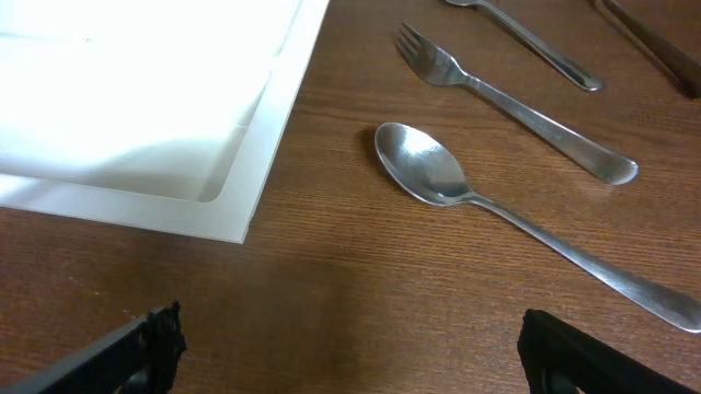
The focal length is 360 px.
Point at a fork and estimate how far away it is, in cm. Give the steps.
Position in the image: (429, 60)
Edge pixels: (396, 41), (628, 181)
Size in the image = √((628 − 396)² + (181 − 41)²) = 271 px
Real size ≈ 19.3 cm
Depth = focal length × real size / size in the image = 360 × 19.3 / 271 = 25.6 cm
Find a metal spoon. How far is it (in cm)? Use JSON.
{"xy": [561, 61], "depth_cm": 27.6}
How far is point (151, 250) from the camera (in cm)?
20.5
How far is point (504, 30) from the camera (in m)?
0.30
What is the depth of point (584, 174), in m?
0.22
